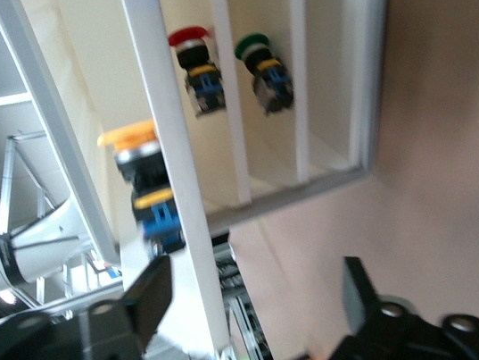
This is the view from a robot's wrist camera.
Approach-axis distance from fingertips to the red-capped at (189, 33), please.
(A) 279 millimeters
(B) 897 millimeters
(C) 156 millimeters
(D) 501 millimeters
C
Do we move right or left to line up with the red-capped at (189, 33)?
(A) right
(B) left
B
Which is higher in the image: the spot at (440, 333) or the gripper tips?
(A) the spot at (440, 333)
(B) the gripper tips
B
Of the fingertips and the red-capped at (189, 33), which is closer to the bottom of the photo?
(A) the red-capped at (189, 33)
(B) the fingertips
B
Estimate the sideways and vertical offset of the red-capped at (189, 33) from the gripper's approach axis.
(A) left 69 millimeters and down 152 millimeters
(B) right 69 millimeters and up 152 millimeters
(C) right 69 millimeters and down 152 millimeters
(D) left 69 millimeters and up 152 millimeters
D
